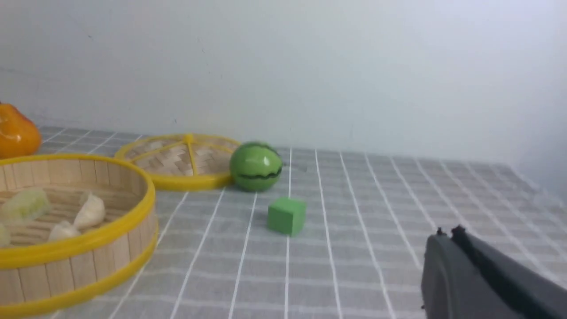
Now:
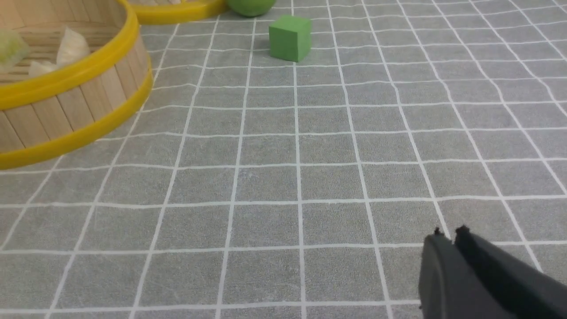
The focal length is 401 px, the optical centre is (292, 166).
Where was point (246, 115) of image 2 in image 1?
[239, 285]
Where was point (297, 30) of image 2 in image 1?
[292, 211]
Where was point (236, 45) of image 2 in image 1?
[237, 216]
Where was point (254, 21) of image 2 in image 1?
[255, 196]
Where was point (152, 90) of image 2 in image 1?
[154, 253]
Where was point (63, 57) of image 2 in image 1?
[81, 219]
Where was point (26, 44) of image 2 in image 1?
[48, 202]
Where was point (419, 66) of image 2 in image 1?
[400, 252]
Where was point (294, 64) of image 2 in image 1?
[287, 239]
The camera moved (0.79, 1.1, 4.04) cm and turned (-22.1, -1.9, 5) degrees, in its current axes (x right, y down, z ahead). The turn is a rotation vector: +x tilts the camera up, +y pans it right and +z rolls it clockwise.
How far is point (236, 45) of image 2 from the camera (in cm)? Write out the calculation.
Match in image 1: (237, 216)
Lens distortion: small
Corrected for the turn = (237, 216) rotated by (22.1, 1.9, -5) degrees = (247, 63)
Shift in y = 63 − 45 = 18 px
Pixels from centre = 63 − 166 = -103 px
Depth = (focal length × move down − pixels from centre × move ahead) ÷ shift = (401 × 1.1 − (-103) × 4.04) ÷ 18 = (441.1 − (-416.12)) ÷ 18 = 857.22 ÷ 18 = 47.6 cm
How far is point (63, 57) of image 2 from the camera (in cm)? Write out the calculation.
Match in image 1: (81, 219)
Lens distortion: small
Corrected for the turn = (81, 219) rotated by (22.1, 1.9, -5) degrees = (93, 80)
Shift in x = 93 − 63 = 30 px
Pixels from centre = 93 − 292 = -199 px
Depth = (focal length × move right − pixels from centre × move ahead) ÷ shift = (401 × 0.79 − (-199) × 4.04) ÷ 30 = (316.79 − (-803.96)) ÷ 30 = 1120.75 ÷ 30 = 37.4 cm
